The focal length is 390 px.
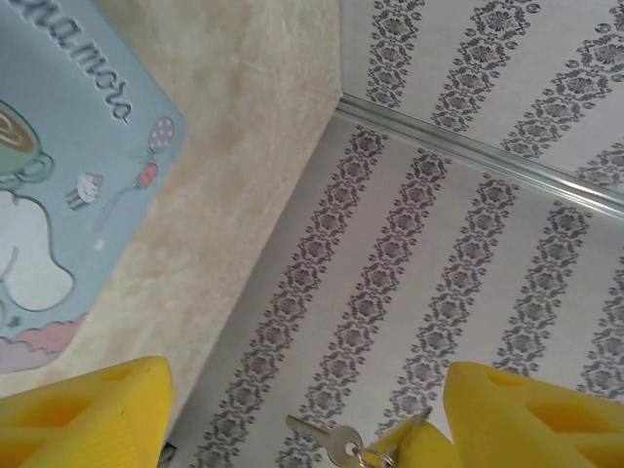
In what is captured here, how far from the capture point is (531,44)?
1.611 ft

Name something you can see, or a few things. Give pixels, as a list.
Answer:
- key (331, 442)

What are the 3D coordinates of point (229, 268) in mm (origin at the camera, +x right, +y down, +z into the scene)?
(-109, 45, 552)

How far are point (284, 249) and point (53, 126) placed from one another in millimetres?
626

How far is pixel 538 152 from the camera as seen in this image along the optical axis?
676 mm

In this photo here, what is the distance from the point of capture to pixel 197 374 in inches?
24.21

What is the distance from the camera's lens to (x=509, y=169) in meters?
0.722

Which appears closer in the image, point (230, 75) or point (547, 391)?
point (547, 391)

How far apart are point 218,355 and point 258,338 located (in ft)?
0.260

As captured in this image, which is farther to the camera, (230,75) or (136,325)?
(136,325)

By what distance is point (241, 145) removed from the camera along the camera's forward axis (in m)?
0.423

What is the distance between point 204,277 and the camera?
477 millimetres

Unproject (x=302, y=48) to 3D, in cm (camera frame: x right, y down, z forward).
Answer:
(-0.3, -22.9, 46.2)

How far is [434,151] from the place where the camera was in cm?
76.0

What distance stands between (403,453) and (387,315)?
578 mm

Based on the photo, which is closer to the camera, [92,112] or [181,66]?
[92,112]

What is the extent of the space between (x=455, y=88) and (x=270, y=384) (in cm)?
59.9

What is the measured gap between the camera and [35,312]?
0.147 metres
